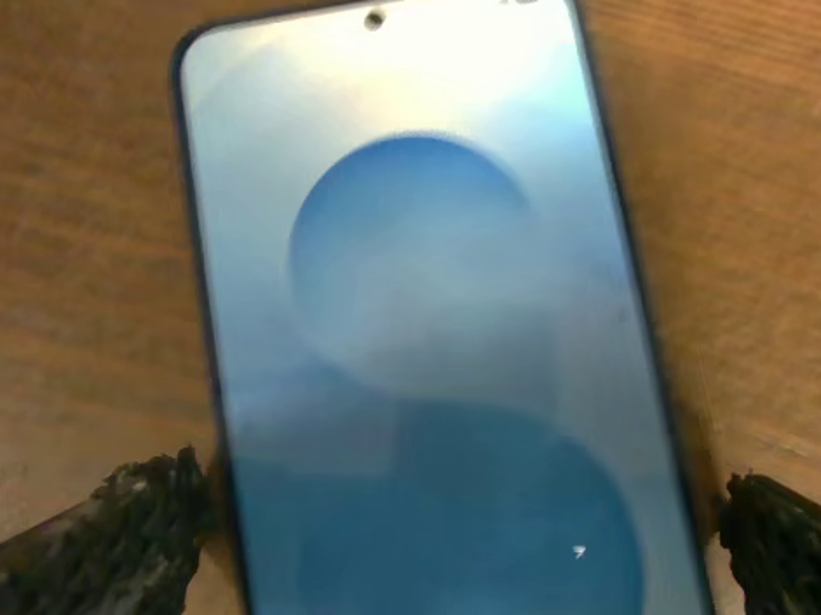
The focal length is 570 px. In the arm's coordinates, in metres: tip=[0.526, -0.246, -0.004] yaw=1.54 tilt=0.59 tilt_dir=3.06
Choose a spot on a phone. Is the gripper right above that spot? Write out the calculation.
Phone: pixel (457, 478)
Spot straight below the gripper: (468, 499)
Offset right in the image ≈ -0.002 m
Offset up in the image ≈ 0.003 m
Image right, in the arm's axes = (cos(yaw), sin(yaw)) = (cos(1.54), sin(1.54)) = (0.031, 1.000)
Image up, in the arm's axes = (-sin(yaw), cos(yaw)) = (-1.000, 0.031)
Move = offset right × image right + offset up × image up = -0.002 × (0.031, 1.000) + 0.003 × (-1.000, 0.031) = (-0.003, -0.002) m
Goal = tip + move = (0.526, -0.246) + (-0.003, -0.002) = (0.523, -0.248) m
Length of the move = √((-0.003)² + (-0.002)²) = 0.004 m
Lined up (within 0.02 m)? 0.004 < 0.02, so yes
